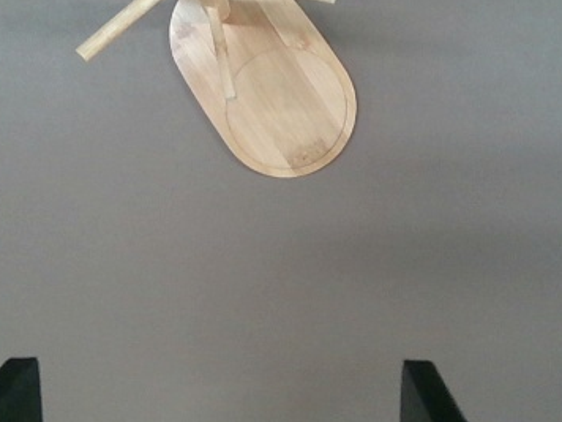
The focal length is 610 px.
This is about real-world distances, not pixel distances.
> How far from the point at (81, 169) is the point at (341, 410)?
0.373 metres
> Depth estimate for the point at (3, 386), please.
0.137 metres
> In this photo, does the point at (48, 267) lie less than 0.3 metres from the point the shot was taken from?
no
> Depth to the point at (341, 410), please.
0.674 metres
